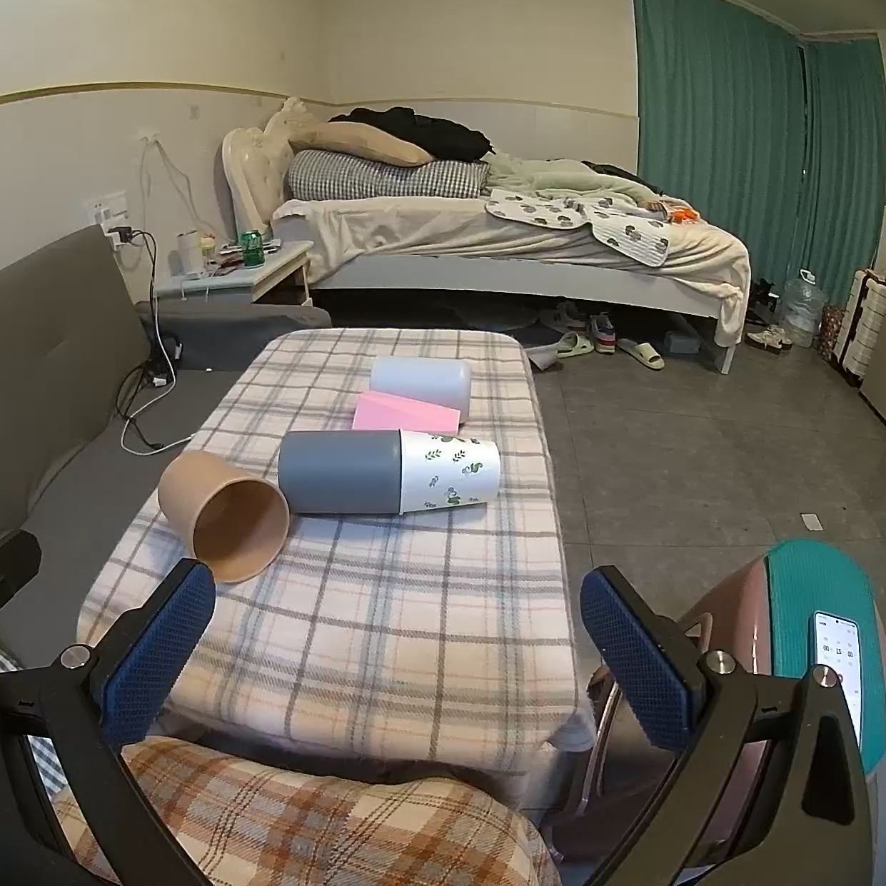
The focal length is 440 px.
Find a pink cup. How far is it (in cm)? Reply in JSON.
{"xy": [405, 413], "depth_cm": 40.1}
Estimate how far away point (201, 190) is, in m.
1.346
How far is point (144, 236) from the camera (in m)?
1.076
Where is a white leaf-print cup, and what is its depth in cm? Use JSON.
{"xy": [448, 470], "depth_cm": 34.5}
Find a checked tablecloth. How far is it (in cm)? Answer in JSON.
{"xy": [400, 622], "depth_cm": 29.4}
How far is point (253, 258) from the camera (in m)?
1.227
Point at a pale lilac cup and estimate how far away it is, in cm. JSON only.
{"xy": [420, 380], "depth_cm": 44.7}
